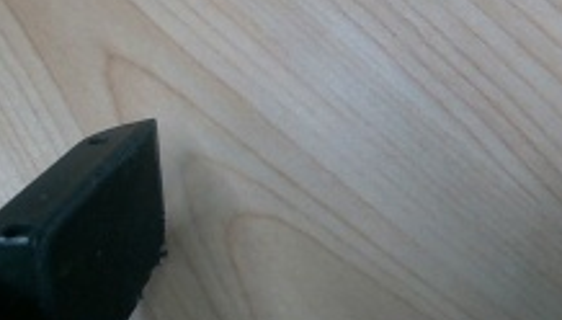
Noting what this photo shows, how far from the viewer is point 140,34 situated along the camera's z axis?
0.125 m

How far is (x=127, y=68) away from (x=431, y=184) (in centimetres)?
6.8

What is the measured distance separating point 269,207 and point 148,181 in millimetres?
27

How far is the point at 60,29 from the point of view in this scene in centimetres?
12.7

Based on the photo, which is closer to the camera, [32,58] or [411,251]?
[411,251]

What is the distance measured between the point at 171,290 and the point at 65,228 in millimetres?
39

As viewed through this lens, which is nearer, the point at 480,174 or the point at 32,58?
the point at 480,174

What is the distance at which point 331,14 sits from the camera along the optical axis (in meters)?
0.123

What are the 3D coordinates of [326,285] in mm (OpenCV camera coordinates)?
(8, 22, 99)

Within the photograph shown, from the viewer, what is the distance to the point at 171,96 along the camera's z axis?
118 millimetres

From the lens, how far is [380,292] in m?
0.098

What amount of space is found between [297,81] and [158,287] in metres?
0.048

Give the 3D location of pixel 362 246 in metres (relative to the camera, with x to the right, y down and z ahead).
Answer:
(0.015, 0.015, 0.101)

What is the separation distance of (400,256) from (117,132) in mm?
52

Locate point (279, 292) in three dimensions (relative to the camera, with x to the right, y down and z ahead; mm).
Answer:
(0, 23, 99)

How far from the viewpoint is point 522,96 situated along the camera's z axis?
4.35 inches

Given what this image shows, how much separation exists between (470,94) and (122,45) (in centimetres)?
7.5

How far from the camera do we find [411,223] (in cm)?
10.2

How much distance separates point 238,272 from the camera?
0.332 ft

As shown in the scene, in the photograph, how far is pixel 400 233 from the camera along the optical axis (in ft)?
0.332
